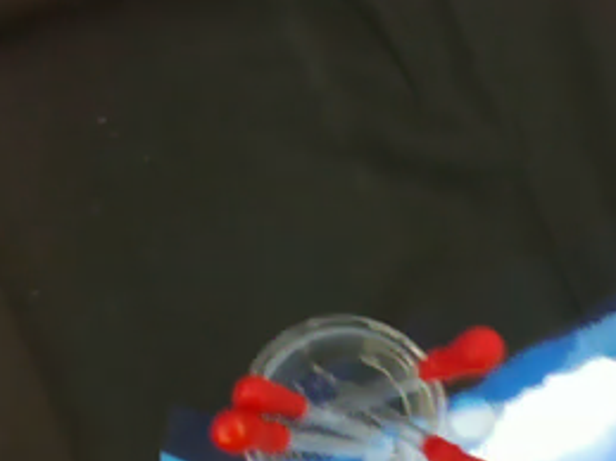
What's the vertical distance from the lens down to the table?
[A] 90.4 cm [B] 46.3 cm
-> [B]
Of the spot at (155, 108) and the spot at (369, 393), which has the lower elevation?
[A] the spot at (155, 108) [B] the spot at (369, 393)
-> [A]
